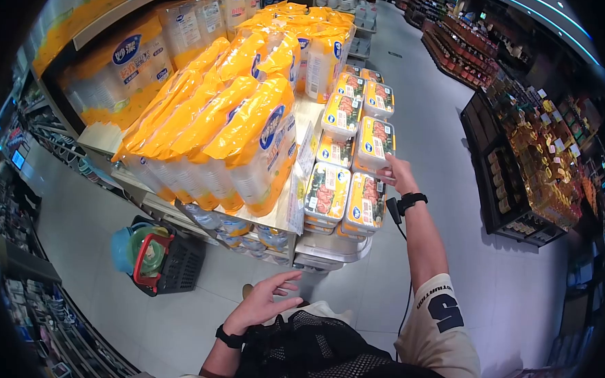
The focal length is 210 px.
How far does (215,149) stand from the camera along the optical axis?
33.5 centimetres

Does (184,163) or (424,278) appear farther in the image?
(184,163)

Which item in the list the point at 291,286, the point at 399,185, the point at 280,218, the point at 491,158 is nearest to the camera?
the point at 291,286

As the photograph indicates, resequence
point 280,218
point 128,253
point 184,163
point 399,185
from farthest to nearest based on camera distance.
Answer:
1. point 128,253
2. point 280,218
3. point 399,185
4. point 184,163

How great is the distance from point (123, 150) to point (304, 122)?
57.7 centimetres

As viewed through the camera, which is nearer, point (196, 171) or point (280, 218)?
point (196, 171)

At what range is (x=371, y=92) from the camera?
0.720m

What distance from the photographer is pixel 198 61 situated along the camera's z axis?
1.596ft

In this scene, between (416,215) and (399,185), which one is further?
(399,185)

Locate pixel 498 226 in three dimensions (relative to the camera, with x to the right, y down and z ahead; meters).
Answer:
(2.181, 0.415, 1.555)

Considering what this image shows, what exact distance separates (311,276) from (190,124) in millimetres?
1170

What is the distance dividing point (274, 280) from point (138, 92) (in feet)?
1.991

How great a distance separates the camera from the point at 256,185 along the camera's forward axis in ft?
1.494

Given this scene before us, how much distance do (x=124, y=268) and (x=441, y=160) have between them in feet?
9.295

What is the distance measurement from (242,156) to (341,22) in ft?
2.429

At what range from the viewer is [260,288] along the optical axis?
351mm

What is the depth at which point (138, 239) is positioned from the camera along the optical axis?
2.524 feet

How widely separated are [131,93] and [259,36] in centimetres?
44.8

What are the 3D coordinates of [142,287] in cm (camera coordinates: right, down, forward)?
(-72.4, 43.9, 66.3)

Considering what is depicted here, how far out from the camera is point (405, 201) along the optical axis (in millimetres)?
464

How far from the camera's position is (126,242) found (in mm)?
700

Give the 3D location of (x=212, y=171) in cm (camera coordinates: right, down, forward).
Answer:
(-19.9, -3.9, 43.7)

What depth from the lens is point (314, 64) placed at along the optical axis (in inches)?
25.25
